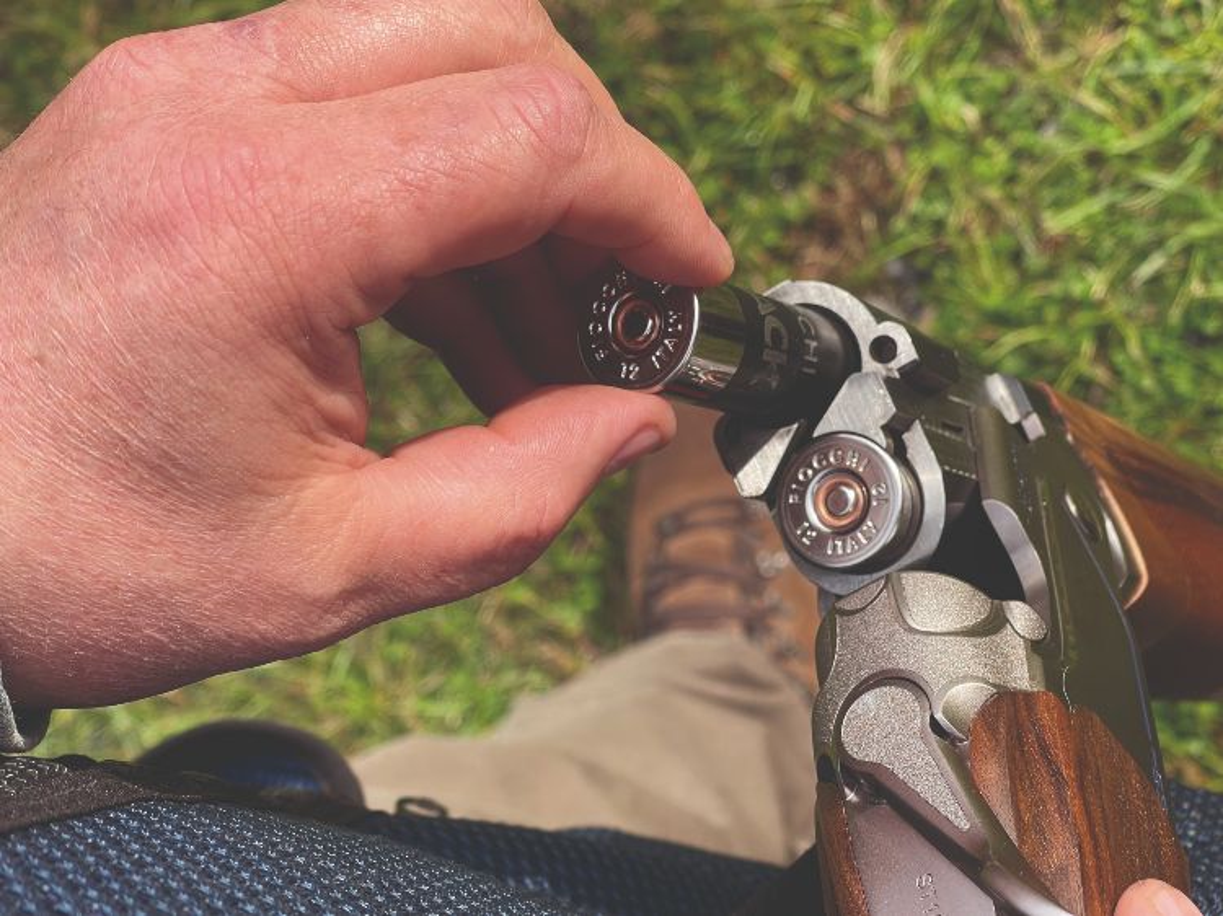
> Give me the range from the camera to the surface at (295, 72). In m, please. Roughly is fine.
0.27 m
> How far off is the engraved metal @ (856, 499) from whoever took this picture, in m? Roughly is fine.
0.30 m
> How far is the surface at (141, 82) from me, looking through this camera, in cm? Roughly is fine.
28 cm
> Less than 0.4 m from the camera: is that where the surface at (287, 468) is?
Yep
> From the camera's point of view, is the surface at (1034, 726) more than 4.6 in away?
Yep
